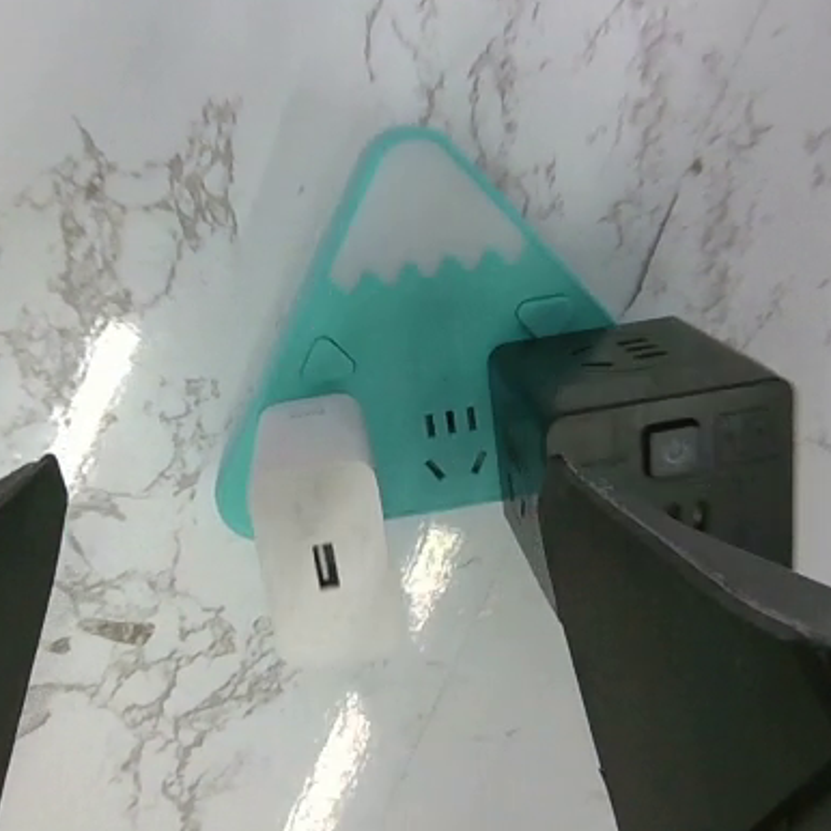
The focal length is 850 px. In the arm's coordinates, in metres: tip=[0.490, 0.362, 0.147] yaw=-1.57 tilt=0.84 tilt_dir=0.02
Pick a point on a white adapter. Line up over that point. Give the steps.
White adapter: at (311, 487)
Going straight down, the gripper lands at: (304, 444)
Error right in the picture ≈ 0.001 m
Error up in the picture ≈ -0.010 m
Picture right, in the arm's axes = (cos(yaw), sin(yaw)) = (cos(-1.57), sin(-1.57)) = (0.001, -1.000)
Picture up, in the arm's axes = (-sin(yaw), cos(yaw)) = (1.000, 0.001)
Move = error right * picture right + error up * picture up = 0.001 * (0.001, -1.000) + (-0.010) * (1.000, 0.001) = (-0.010, -0.001) m
New position = tip + move = (0.490, 0.362) + (-0.010, -0.001) = (0.480, 0.361) m
Length of the move = sqrt((-0.010)^2 + (-0.001)^2) = 0.010 m
Already lined up (within 0.02 m)? 0.010 < 0.02, so yes
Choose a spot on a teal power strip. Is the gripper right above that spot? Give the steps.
Teal power strip: at (403, 343)
Going straight down, the gripper lands at: (304, 444)
Error right in the picture ≈ 0.028 m
Error up in the picture ≈ 0.024 m
Picture right, in the arm's axes = (cos(yaw), sin(yaw)) = (cos(-1.57), sin(-1.57)) = (0.001, -1.000)
Picture up, in the arm's axes = (-sin(yaw), cos(yaw)) = (1.000, 0.001)
Move = error right * picture right + error up * picture up = 0.028 * (0.001, -1.000) + 0.024 * (1.000, 0.001) = (0.024, -0.028) m
New position = tip + move = (0.490, 0.362) + (0.024, -0.028) = (0.514, 0.334) m
Length of the move = sqrt(0.024^2 + (-0.028)^2) = 0.037 m
Lined up (within 0.02 m)? 0.037 >= 0.02, so no
